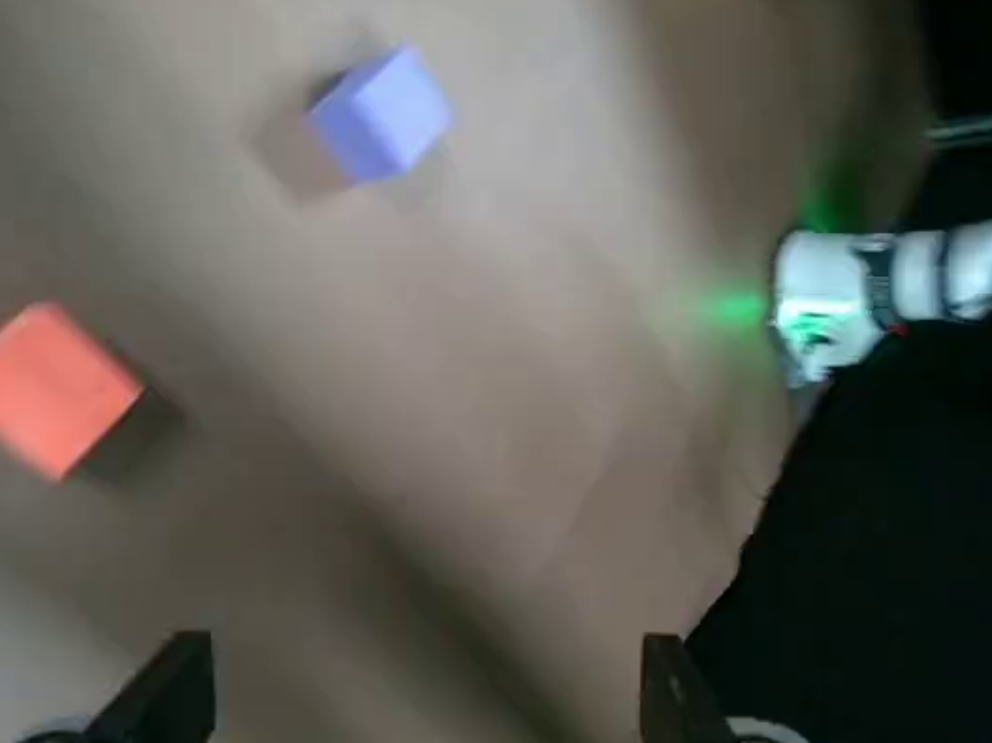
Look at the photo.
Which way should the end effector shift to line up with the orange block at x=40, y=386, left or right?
Left
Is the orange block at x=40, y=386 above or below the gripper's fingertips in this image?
Above
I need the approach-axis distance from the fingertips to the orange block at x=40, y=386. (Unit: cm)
20.2 centimeters
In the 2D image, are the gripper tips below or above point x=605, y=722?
Above
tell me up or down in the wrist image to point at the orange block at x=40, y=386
Up
